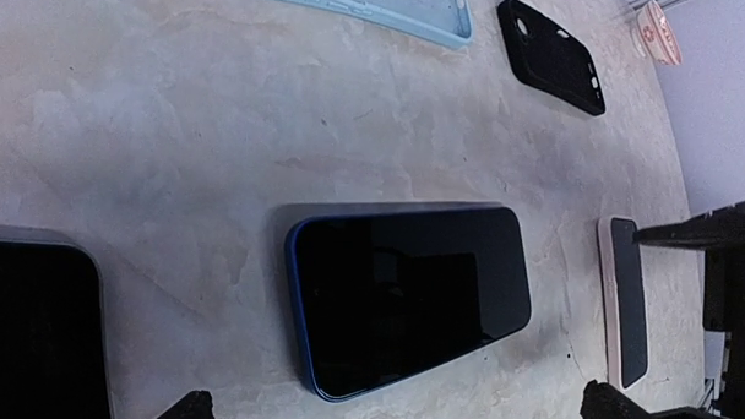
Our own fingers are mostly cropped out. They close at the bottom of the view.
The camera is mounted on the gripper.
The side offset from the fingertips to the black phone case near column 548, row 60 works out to 0.13 m to the right.
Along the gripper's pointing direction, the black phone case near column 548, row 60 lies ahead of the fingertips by 0.29 m.
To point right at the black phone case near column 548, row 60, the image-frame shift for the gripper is up.
